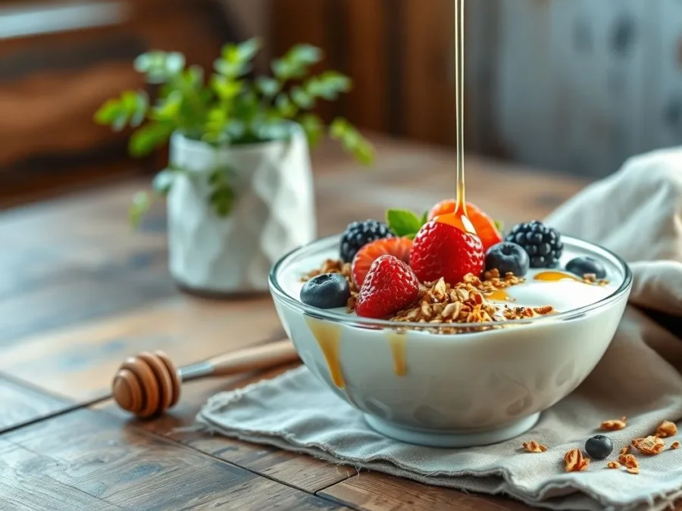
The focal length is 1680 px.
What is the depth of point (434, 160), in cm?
111.8
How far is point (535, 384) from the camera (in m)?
0.65
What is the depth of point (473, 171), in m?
1.07
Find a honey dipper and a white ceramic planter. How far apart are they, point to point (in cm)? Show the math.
Honey dipper: at (165, 381), depth ≈ 70.4 cm
White ceramic planter: at (250, 219), depth ≈ 87.1 cm
Difference in the image plane ≈ 7.4 cm
Depth difference = 87.1 - 70.4 = 16.7 cm
Total distance = √(difference in the image plane² + depth difference²) = √(7.4² + 16.7²) = 18.3 cm
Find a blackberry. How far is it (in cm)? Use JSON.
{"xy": [538, 243], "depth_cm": 68.9}
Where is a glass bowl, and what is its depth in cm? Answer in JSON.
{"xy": [458, 362], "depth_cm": 63.4}
